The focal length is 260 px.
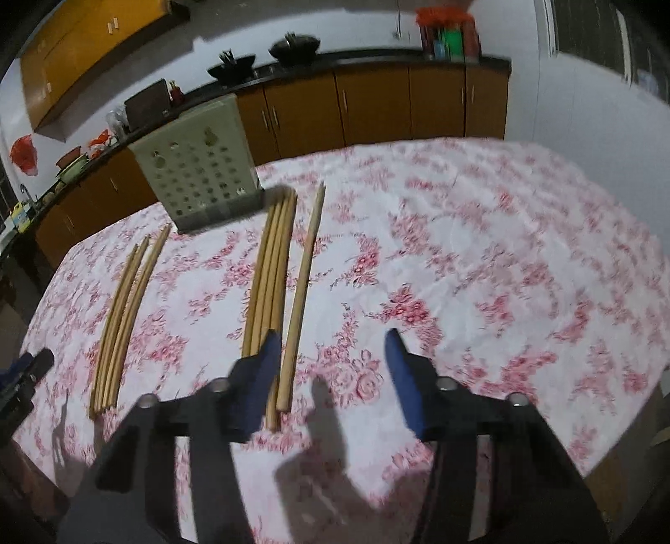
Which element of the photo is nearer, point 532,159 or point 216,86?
point 532,159

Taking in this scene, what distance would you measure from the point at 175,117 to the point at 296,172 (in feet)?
4.27

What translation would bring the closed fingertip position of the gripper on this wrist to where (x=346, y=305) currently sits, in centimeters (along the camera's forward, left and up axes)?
(6.3, -0.9, 1.2)

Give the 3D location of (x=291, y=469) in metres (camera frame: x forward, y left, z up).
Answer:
(0.118, 0.025, -0.116)

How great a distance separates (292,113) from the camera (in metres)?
1.19

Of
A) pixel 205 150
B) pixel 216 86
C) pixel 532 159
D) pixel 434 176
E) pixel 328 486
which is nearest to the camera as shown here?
pixel 328 486

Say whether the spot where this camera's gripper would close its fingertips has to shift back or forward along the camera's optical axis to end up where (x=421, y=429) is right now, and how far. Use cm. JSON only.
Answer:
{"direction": "back", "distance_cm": 6.6}

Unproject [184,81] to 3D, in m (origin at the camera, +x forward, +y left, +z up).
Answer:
(1.265, 1.106, 1.425)

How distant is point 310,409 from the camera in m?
0.14

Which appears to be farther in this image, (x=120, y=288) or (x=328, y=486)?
(x=120, y=288)

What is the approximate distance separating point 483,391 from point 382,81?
4.914 feet

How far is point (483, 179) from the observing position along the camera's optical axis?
297 millimetres

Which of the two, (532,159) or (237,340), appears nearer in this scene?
(237,340)

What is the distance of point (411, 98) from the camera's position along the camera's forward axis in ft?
3.88

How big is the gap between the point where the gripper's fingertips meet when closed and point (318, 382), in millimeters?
44

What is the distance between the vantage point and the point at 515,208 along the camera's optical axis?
9.61 inches

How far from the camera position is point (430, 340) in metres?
0.16

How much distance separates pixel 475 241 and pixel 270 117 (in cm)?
135.7

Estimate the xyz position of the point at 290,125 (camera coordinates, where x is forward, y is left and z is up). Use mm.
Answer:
(1241, 237, 816)

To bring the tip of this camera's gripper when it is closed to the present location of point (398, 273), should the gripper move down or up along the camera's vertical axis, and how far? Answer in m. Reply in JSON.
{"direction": "up", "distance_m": 0.037}

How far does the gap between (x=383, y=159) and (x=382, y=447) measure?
1.222ft

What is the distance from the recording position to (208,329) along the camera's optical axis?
19.4cm

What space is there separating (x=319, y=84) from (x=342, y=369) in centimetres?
141.3

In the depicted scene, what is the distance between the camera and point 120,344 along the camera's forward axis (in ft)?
0.62

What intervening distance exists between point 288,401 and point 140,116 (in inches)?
90.15

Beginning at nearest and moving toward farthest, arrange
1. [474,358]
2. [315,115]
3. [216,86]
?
[474,358] < [315,115] < [216,86]

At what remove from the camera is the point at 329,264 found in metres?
0.22
